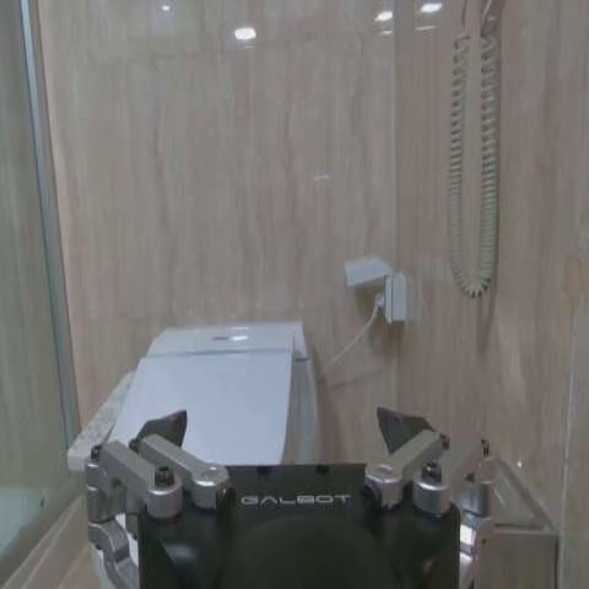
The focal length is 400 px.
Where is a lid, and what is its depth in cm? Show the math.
Location: (228, 406)
Opposite edges: (123, 408), (287, 408)
Size in the image = 287 - 123 = 164 px
True size ≈ 36.5 cm
Distance = focal length * true size / size in the image = 400 * 36.5 / 164 = 89.0 cm
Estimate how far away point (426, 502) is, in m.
0.129
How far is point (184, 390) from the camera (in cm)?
88.9
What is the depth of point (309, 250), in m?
1.224
